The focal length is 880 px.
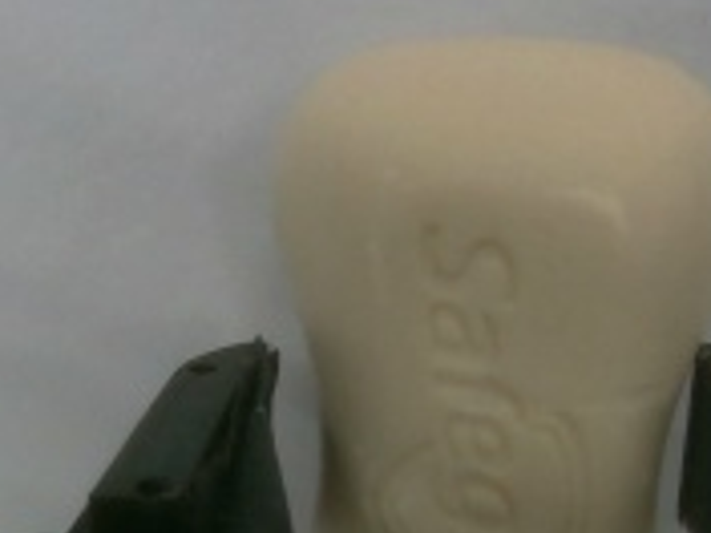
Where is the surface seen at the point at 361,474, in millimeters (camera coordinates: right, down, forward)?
(1, 20, 83)

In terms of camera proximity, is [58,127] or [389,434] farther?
[58,127]

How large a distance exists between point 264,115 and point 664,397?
2.58 inches

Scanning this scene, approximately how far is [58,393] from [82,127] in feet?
0.128

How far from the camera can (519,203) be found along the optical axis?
77mm

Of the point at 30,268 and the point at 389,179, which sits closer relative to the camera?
the point at 389,179

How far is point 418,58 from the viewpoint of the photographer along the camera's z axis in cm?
10.1

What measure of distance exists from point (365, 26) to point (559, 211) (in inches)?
2.02

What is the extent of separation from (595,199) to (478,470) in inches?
1.04

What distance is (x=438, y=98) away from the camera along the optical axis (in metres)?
0.083

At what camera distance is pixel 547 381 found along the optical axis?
0.256 ft

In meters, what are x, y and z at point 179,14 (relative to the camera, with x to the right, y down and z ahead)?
(-0.023, -0.033, 0.120)

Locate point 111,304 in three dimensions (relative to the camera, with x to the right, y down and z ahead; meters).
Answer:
(-0.035, 0.006, 0.128)

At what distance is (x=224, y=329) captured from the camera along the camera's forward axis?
0.127m

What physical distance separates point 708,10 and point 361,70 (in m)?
0.045

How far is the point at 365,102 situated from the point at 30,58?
5.8 cm

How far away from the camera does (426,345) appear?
0.079 m

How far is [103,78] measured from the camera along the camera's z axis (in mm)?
122

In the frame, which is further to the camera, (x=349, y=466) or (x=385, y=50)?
(x=385, y=50)

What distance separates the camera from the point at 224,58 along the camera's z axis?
0.394 feet

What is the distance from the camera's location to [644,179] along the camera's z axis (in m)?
0.078
